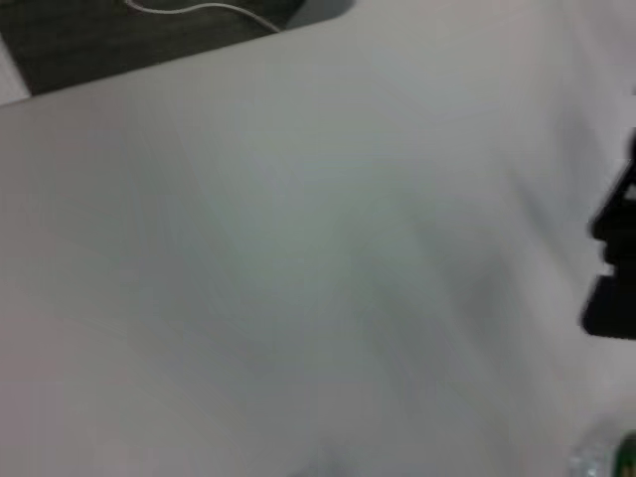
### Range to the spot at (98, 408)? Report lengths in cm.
20.5 cm from the camera.

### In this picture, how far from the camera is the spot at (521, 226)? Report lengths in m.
The spot at (521, 226) sits about 0.351 m away.

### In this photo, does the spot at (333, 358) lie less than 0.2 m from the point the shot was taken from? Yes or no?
No.

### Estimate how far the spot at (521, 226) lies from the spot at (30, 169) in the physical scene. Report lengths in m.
They're about 0.258 m apart.

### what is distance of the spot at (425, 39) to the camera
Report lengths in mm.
351 mm or so.

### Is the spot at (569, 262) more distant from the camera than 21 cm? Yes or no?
Yes.

